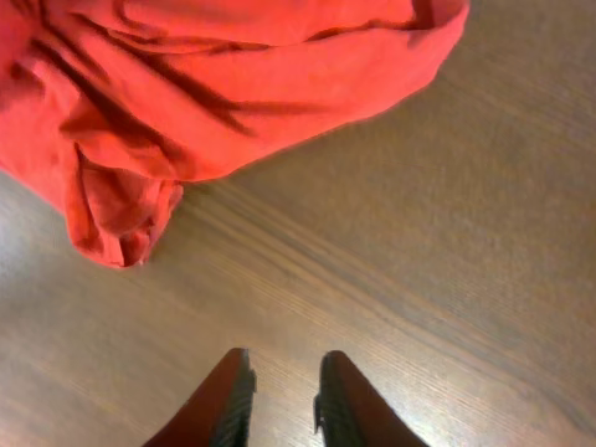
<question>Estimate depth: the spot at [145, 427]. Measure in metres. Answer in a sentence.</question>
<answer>I'd estimate 0.314 metres.</answer>
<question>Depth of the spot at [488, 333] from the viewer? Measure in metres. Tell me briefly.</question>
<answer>Estimated at 0.297 metres.</answer>
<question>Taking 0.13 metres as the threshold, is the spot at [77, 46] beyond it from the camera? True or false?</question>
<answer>True</answer>
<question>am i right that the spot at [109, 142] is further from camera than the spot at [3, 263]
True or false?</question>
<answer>False</answer>
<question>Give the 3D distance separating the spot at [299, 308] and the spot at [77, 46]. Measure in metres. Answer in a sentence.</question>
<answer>I get 0.253 metres.</answer>
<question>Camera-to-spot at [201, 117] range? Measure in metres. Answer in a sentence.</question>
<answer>The spot at [201, 117] sits about 0.271 metres away.</answer>
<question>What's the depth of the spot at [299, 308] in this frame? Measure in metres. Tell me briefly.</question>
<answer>Roughly 0.303 metres from the viewpoint.</answer>
